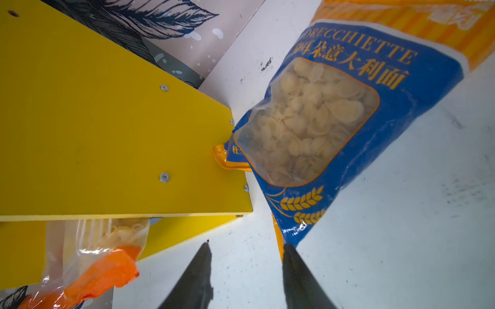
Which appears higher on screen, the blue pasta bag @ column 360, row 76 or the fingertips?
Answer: The blue pasta bag @ column 360, row 76 is higher in the shot.
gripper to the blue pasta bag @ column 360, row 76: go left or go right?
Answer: I'd say right.
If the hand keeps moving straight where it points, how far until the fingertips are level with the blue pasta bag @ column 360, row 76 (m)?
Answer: Roughly 0.096 metres ahead of the tips.
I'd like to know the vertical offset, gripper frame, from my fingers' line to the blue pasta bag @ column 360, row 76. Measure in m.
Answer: I'd say 0.075 metres up.
